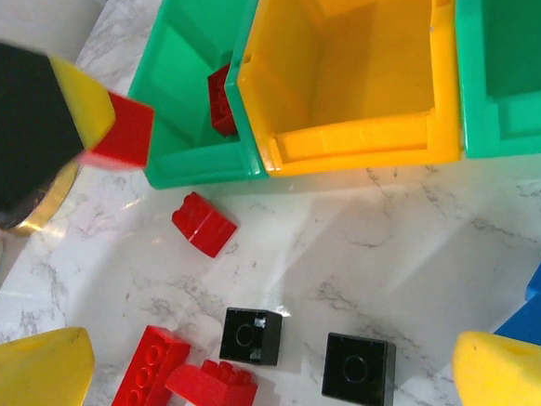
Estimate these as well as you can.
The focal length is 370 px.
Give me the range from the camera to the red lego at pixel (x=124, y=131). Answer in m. 0.170 meters.
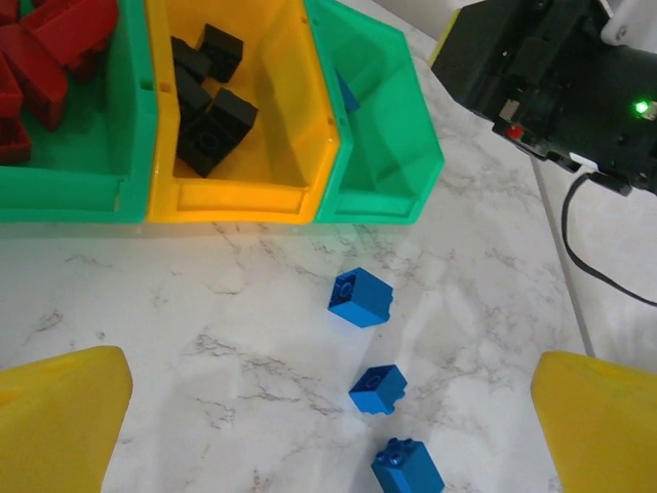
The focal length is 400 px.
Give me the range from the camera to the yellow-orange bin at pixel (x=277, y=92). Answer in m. 0.328 meters.
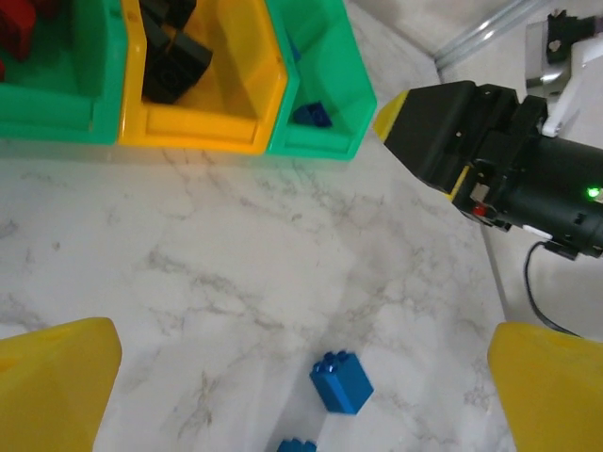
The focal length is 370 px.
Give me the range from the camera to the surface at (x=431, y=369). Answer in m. 0.425 meters.
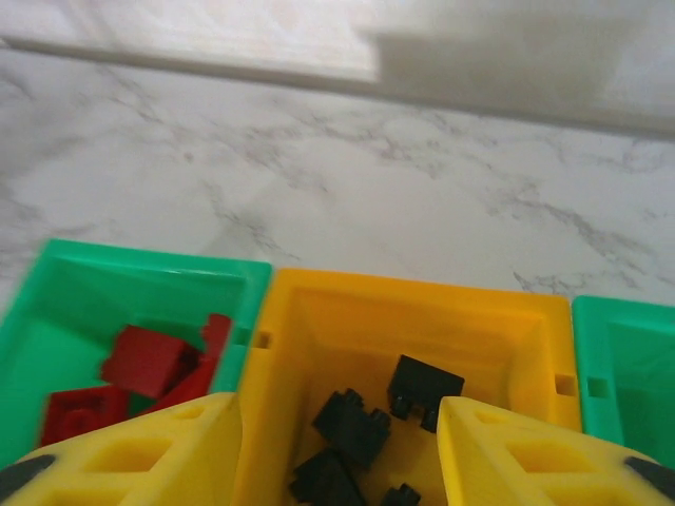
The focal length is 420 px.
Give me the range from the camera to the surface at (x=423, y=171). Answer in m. 0.297 meters.
